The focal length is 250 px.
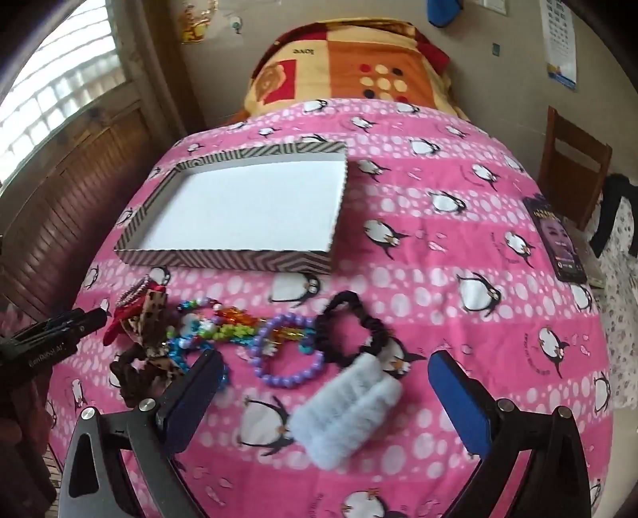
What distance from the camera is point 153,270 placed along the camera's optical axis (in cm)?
28.4

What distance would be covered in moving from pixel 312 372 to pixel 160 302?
0.166m

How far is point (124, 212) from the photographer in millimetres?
375

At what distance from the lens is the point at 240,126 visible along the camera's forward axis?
1.537 ft

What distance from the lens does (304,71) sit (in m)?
0.437

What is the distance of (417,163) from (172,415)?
41.4 centimetres

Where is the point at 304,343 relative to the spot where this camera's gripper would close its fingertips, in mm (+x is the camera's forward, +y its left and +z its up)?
(76, 15, -15)

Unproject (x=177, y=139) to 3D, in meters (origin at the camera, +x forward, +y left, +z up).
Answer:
(0.648, 0.506, 0.506)

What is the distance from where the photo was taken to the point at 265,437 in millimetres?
167

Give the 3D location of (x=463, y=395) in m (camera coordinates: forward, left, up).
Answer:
(0.075, -0.054, -0.043)

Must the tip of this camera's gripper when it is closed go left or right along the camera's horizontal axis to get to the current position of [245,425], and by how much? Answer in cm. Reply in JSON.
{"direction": "left", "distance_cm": 6.4}

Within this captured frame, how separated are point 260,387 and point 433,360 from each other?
146mm

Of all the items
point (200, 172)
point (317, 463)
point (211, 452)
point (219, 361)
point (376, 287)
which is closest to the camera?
point (219, 361)

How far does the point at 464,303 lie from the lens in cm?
21.2

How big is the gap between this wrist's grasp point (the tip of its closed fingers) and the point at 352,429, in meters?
0.060

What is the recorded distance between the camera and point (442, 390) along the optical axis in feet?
0.306

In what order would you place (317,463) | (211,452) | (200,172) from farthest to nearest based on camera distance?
1. (200,172)
2. (211,452)
3. (317,463)

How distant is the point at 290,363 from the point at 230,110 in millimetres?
894

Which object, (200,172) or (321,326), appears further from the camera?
(200,172)

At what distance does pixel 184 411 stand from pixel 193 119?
0.961m

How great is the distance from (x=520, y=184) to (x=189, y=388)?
19.58 inches

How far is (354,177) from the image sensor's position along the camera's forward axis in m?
0.335

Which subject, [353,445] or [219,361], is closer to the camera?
[219,361]

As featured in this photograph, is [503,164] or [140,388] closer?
[140,388]

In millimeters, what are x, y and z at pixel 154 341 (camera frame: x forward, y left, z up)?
(210, 176, -62)

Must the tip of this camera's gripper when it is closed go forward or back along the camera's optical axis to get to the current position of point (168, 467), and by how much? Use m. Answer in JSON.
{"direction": "back", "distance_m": 0.090}

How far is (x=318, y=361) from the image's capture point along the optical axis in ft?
0.635
